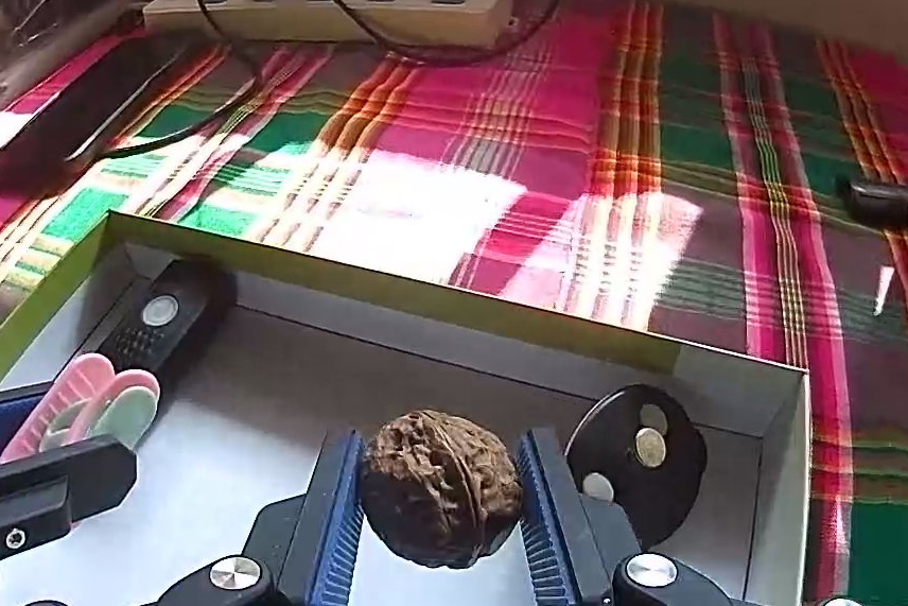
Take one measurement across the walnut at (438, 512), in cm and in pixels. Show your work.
Real size ≈ 2.7 cm
Endpoints: (430, 567), (452, 416)
Apparent size = √((452 − 430)² + (567 − 416)²) = 153 px
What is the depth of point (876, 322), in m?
0.210
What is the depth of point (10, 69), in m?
0.431
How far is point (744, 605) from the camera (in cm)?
7.4
